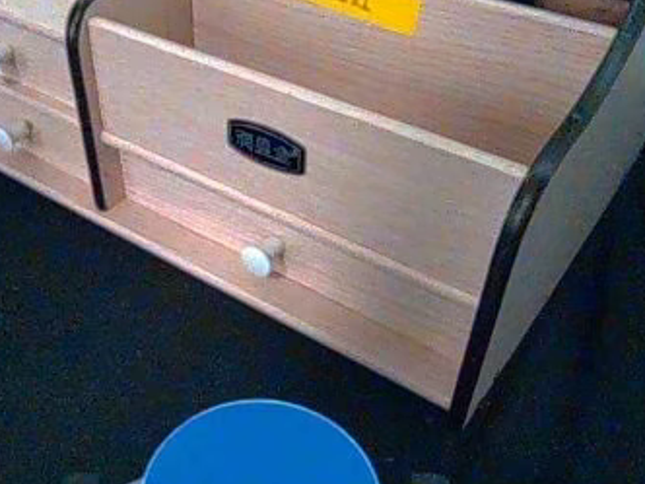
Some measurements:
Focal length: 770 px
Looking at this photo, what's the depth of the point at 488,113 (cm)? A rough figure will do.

26

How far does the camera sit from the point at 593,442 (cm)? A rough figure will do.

25

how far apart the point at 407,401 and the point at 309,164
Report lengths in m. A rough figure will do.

0.09

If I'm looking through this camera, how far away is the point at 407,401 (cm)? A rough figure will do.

26

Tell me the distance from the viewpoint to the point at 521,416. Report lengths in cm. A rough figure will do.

26

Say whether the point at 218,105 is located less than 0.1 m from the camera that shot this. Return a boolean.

False

